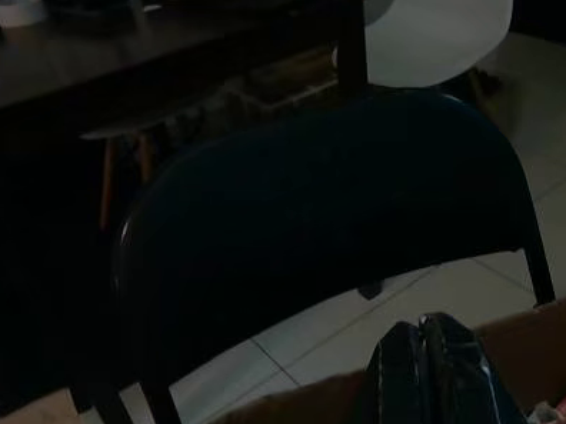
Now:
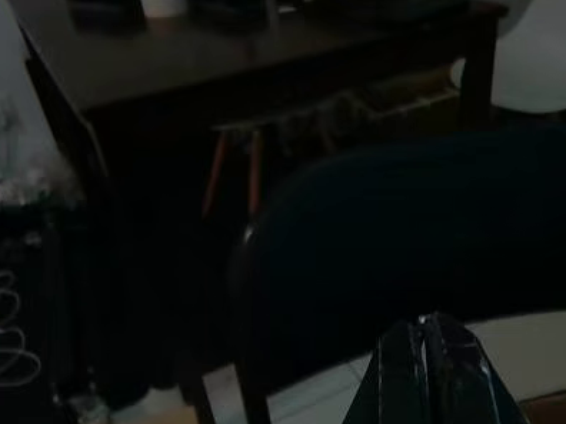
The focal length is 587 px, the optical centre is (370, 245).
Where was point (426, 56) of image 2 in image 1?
[298, 42]
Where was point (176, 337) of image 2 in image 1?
[80, 353]
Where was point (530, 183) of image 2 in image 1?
[396, 147]
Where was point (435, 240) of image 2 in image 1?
[313, 212]
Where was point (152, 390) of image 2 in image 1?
hidden
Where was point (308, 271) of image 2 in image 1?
[190, 257]
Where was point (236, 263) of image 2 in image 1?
[116, 258]
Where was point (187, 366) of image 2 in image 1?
[98, 380]
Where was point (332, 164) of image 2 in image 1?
[200, 150]
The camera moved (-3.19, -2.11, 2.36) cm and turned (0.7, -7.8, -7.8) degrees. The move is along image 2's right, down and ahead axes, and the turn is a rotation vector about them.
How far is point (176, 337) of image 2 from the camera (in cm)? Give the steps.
Same point in image 1: (80, 353)
Lens distortion: small
Corrected for the turn = (80, 353) rotated by (-0.7, 7.8, 7.8) degrees = (162, 321)
Parallax in y = 321 - 337 = -16 px
Pixels from centre = 321 - 245 = 76 px
Depth = (focal length × move down - pixels from centre × move ahead) / parallax = (587 × (-2.11) - 76 × 2.36) / (-16) = (-1238.57 - 179.36) / (-16) = -1417.93 / (-16) = 88.6 cm
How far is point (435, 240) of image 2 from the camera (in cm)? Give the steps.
Same point in image 1: (313, 212)
Lens distortion: small
Corrected for the turn = (313, 212) rotated by (-0.7, 7.8, 7.8) degrees = (397, 217)
Parallax in x = 397 - 435 = -38 px
Pixels from centre = 397 - 370 = 27 px
Depth = (focal length × move right - pixels from centre × move ahead) / parallax = (587 × (-3.19) - 27 × 2.36) / (-38) = (-1872.53 - 63.72) / (-38) = -1936.25 / (-38) = 51.0 cm
